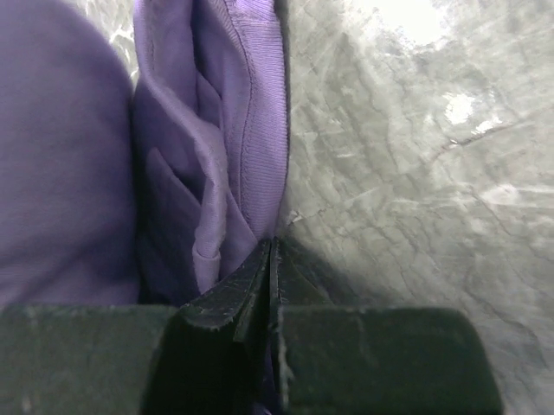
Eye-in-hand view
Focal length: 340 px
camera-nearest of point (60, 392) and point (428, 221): Point (60, 392)
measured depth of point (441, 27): 79 millimeters
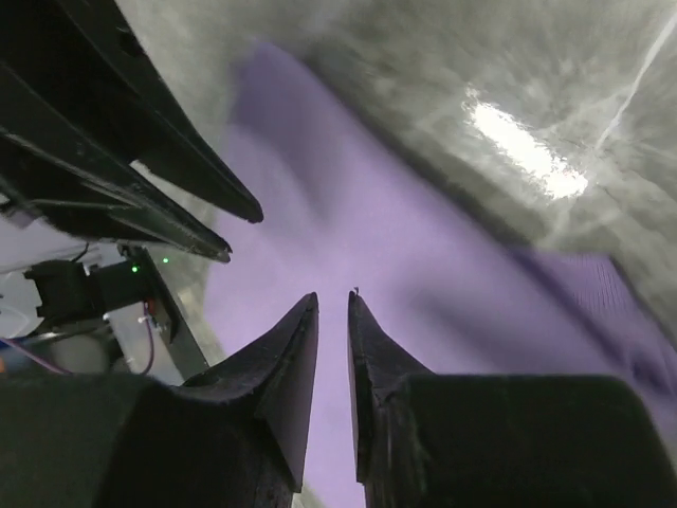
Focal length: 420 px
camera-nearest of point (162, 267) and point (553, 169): Point (553, 169)
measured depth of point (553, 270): 136 millimeters
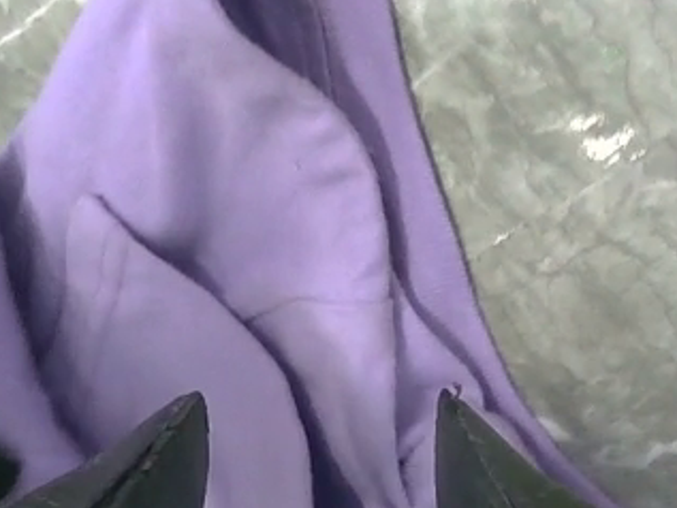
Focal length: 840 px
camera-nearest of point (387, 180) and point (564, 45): Point (564, 45)
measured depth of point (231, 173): 195 millimeters
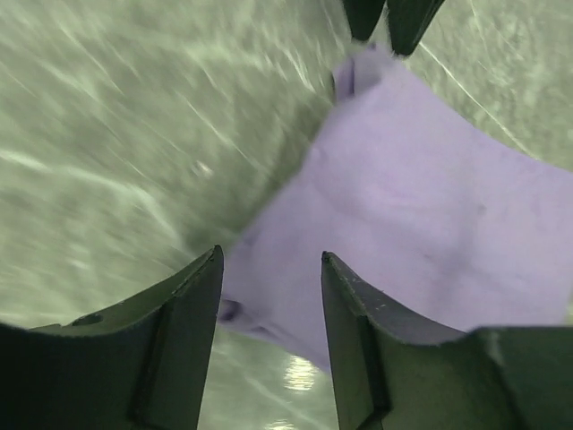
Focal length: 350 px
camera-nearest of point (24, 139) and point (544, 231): Point (24, 139)
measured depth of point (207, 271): 119 millimeters
